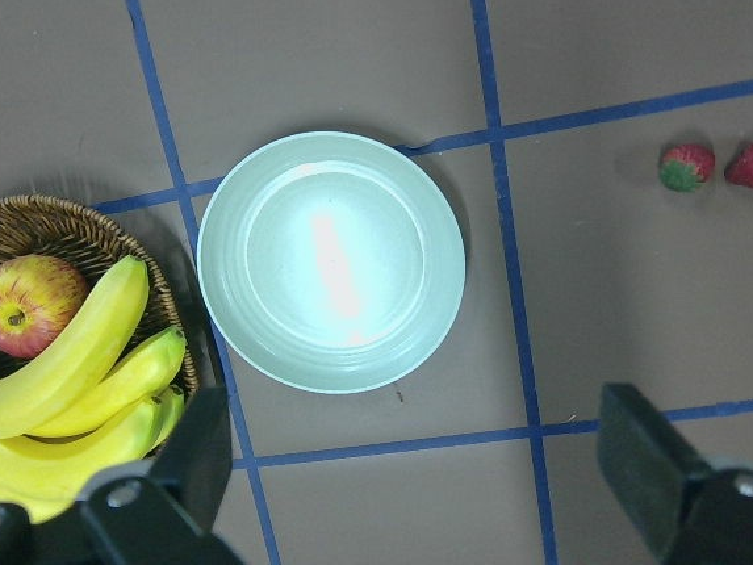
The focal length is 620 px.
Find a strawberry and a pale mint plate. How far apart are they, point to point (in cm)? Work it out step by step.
Strawberry: at (687, 164), depth ≈ 39.8 cm
Pale mint plate: at (330, 252), depth ≈ 46.1 cm
Gap across the image ≈ 24.3 cm
Depth gap = 46.1 − 39.8 = 6.3 cm
Straight-line distance = √(gap across the image² + depth gap²) = √(24.3² + 6.3²) = 25.1 cm
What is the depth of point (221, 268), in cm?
46.3
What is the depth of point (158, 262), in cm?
48.4
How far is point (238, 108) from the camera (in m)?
0.447
